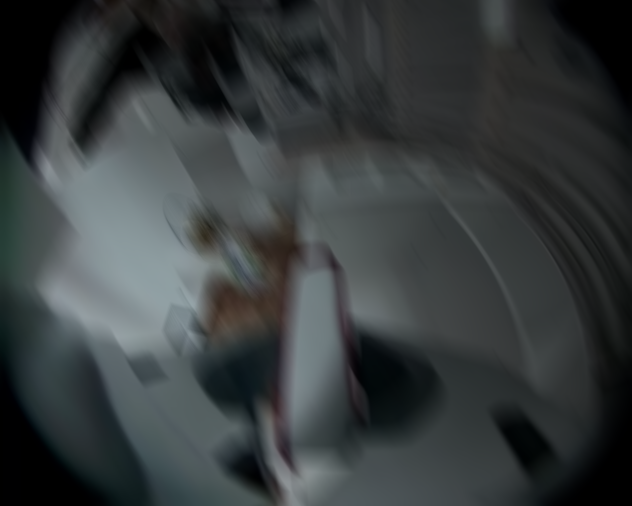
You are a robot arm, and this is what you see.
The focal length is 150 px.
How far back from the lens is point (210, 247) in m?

0.598

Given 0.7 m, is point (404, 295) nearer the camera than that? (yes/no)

yes

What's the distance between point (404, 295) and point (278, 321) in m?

0.411

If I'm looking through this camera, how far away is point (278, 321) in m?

0.473

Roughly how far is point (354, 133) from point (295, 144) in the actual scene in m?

1.087

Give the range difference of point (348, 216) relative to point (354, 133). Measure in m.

-1.884

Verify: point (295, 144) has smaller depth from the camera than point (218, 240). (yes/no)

no

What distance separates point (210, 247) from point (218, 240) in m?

0.060

